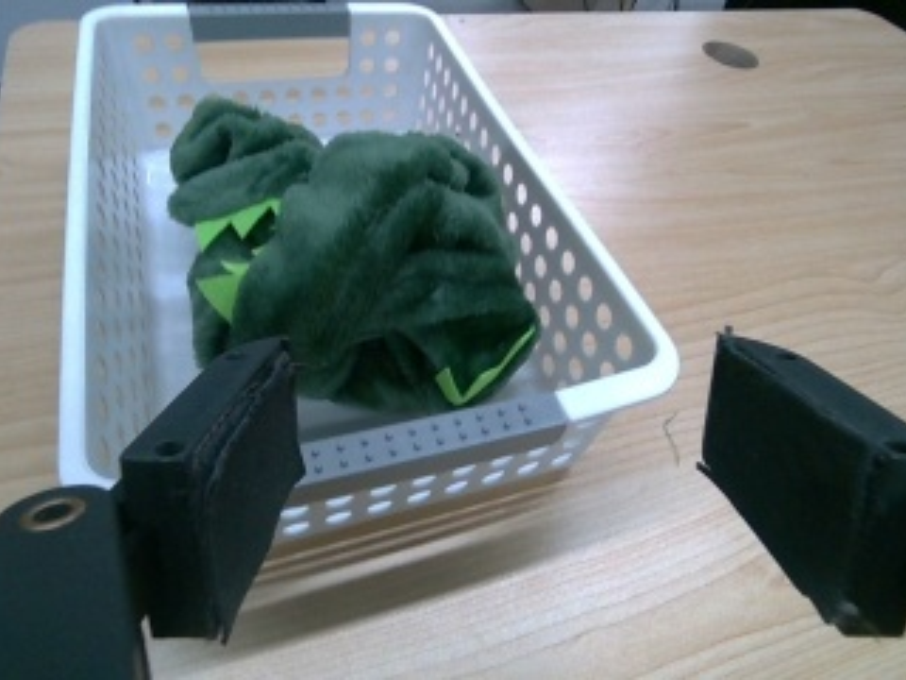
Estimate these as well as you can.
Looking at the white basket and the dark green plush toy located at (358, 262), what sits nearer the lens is the white basket.
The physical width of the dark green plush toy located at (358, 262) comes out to 12.1cm.
